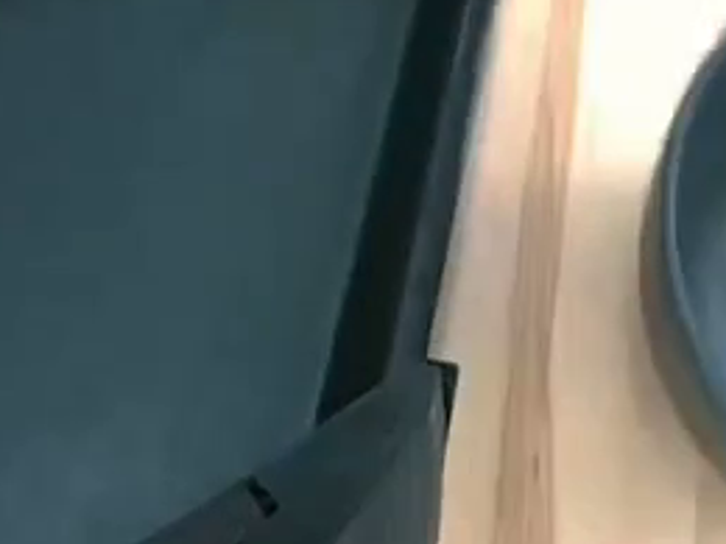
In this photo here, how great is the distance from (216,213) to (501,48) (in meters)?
0.097

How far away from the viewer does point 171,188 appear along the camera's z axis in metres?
0.254

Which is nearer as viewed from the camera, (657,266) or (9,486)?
(657,266)

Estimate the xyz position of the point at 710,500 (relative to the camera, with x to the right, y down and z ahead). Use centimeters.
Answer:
(9.5, 6.3, 23.7)

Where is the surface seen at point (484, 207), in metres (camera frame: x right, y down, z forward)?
(0.035, -0.018, 0.258)

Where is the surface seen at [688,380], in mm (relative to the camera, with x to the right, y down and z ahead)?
(68, 23, 181)

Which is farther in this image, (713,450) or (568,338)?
(568,338)

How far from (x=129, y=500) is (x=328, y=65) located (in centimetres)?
12.7

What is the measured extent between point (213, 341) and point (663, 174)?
123mm

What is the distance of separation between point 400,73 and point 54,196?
0.320ft

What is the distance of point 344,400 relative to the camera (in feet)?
0.778

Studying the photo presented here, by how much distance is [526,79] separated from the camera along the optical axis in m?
0.271

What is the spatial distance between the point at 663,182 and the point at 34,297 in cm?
15.6

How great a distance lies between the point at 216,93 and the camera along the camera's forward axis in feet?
0.862

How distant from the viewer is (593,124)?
0.268 m

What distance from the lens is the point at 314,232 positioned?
0.253m

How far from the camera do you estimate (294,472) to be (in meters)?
0.078

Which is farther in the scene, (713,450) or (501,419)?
(501,419)

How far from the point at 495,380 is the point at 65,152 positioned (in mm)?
127

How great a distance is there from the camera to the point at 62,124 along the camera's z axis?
257 mm

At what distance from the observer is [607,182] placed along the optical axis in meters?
0.263
